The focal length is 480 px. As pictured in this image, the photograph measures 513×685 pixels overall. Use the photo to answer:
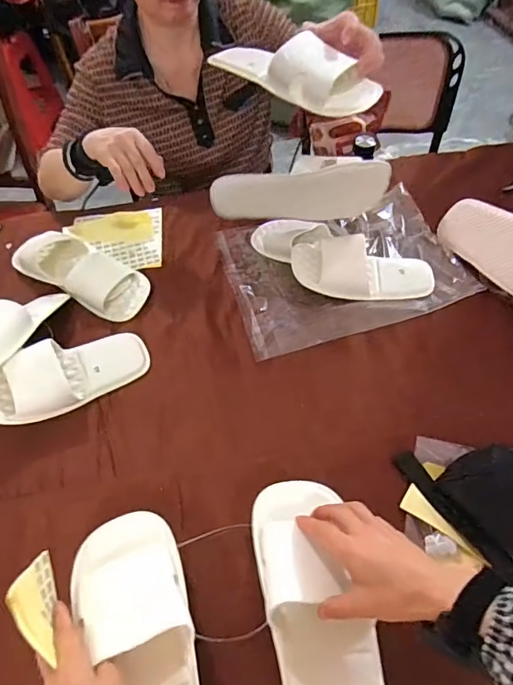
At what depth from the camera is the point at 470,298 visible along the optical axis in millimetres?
754

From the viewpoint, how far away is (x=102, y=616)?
46.1 cm

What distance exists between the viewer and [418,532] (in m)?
0.561

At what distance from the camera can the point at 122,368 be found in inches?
28.00

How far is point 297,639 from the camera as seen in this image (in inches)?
18.50

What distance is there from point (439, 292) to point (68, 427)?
0.597 metres

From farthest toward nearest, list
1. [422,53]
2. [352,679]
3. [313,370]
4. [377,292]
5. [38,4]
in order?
[38,4] → [422,53] → [377,292] → [313,370] → [352,679]

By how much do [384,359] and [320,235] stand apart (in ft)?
0.856

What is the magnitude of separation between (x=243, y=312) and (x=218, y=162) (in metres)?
0.434

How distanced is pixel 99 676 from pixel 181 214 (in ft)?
2.472

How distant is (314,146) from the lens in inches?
55.34

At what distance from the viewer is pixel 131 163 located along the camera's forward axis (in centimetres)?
75.1

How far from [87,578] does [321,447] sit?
315mm

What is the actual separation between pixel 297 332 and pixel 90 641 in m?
0.469

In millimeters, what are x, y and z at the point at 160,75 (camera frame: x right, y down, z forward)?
(-179, -500, 900)

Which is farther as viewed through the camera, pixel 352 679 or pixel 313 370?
pixel 313 370

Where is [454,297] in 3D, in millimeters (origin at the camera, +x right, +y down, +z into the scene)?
(313, -71, 758)

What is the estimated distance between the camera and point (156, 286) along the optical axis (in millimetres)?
814

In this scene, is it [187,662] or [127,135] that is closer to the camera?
[187,662]

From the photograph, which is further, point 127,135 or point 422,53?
point 422,53

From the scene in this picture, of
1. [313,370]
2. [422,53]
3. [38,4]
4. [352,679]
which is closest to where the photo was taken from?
[352,679]

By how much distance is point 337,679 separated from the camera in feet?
1.489

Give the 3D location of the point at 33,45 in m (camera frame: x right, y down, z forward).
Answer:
(-0.980, -1.300, 2.105)
